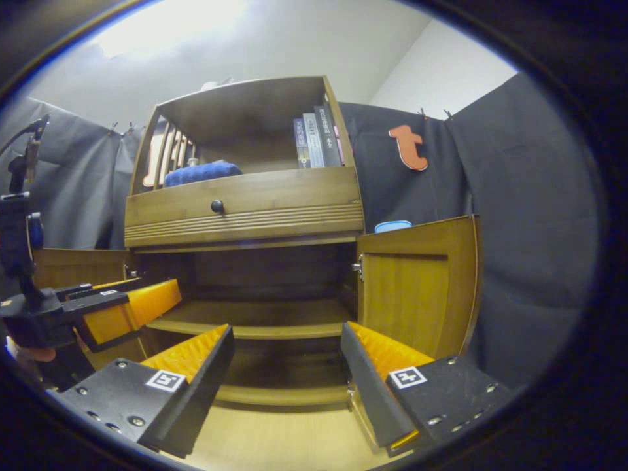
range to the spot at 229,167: 41.6 cm.
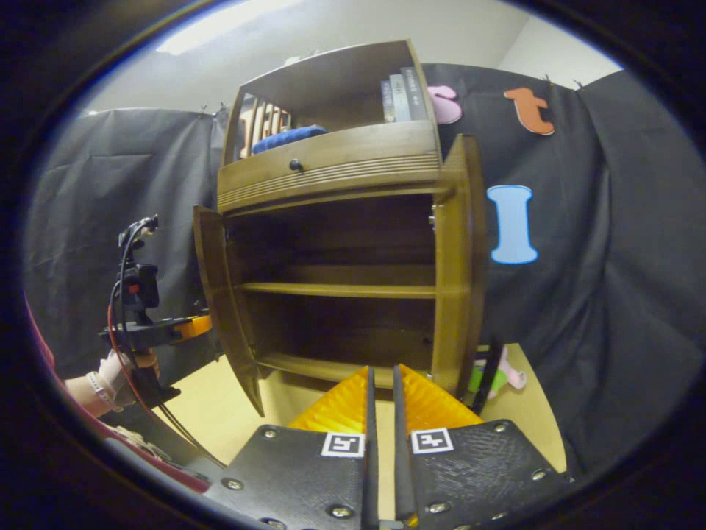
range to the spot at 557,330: 64.2 cm.
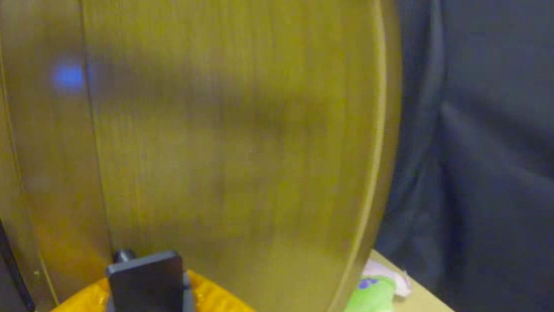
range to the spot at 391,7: 22.4 cm.
